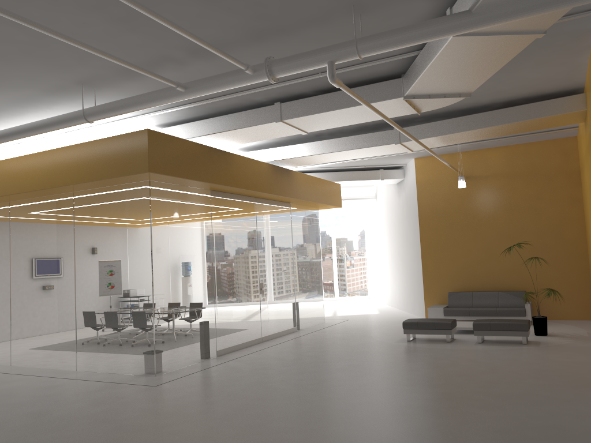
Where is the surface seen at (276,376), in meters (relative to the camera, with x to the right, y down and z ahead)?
(-0.30, 2.42, 7.98)

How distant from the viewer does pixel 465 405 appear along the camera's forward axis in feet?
19.6

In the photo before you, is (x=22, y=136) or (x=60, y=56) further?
(x=22, y=136)

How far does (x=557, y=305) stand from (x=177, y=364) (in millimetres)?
9298

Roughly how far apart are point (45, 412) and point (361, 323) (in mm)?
8796

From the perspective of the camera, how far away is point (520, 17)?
4815 mm

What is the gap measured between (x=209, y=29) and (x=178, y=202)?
4.06 m

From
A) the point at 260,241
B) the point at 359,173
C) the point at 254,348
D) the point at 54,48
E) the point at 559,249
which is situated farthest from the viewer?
the point at 359,173

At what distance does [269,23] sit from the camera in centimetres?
583

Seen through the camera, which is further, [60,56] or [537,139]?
[537,139]

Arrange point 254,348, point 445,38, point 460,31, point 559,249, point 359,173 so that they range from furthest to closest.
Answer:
1. point 359,173
2. point 559,249
3. point 254,348
4. point 445,38
5. point 460,31

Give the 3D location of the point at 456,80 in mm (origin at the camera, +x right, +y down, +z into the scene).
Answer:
(2180, -1907, 6918)

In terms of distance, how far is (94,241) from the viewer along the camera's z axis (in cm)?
924

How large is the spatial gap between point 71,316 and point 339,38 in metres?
6.89

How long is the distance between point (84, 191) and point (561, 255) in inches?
434

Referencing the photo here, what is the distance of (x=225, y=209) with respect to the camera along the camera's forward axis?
34.9 ft

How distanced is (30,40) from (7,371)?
6552mm

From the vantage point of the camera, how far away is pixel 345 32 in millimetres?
6170

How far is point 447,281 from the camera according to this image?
13875 millimetres

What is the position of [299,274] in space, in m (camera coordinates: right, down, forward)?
(0.11, 1.38, 13.41)

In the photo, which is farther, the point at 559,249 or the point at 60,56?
the point at 559,249

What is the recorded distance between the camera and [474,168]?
13679mm

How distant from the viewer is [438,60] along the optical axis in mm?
6162
